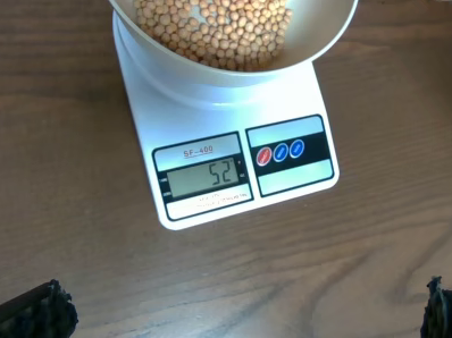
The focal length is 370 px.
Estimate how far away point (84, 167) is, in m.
0.273
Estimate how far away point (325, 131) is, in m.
0.306
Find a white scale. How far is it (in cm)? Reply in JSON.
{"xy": [237, 144], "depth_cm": 28.6}
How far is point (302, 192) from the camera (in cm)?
30.2
